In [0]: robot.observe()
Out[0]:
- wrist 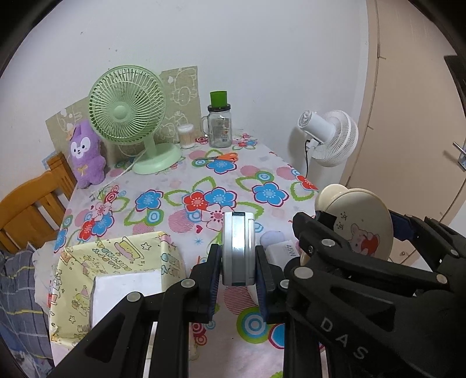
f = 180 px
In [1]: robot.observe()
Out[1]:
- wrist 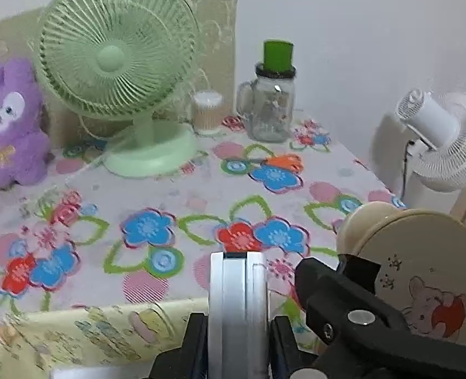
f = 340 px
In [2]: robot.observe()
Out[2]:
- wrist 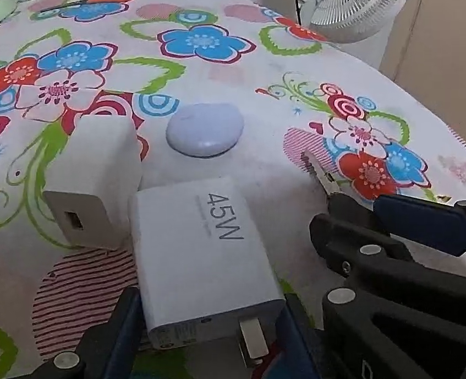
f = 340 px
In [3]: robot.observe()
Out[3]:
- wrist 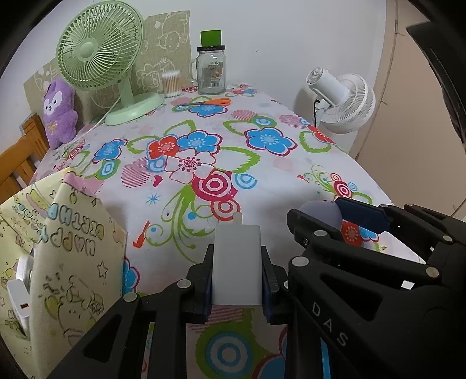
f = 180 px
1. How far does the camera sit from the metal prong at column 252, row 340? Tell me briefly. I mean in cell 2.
The metal prong at column 252, row 340 sits about 9.3 cm away.
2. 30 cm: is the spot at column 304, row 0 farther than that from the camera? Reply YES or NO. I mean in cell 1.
YES
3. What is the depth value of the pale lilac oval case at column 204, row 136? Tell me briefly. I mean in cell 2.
It's 18.1 cm away.
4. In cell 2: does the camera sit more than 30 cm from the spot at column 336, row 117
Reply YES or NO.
NO
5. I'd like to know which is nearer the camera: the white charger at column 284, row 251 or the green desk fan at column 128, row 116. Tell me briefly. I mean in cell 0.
The white charger sits closer.
